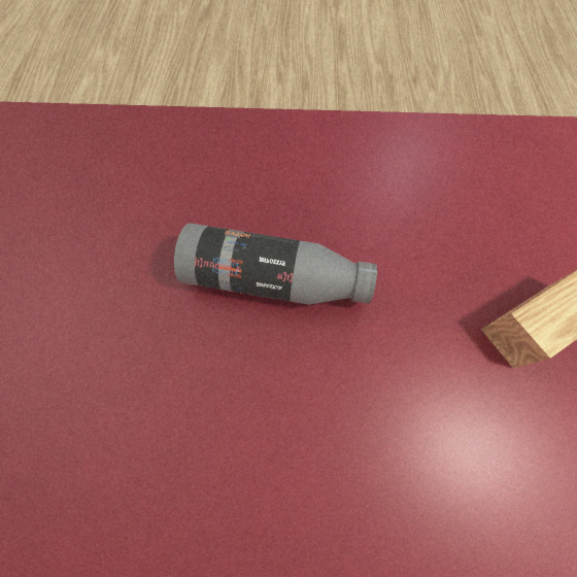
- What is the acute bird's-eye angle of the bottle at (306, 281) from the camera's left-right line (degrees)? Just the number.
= 10
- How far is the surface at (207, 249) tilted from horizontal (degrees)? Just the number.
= 14
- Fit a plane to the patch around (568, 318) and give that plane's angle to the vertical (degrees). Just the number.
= 90
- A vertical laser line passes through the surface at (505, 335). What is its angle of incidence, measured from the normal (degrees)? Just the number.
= 90
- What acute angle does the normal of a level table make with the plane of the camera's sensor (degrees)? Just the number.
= 67
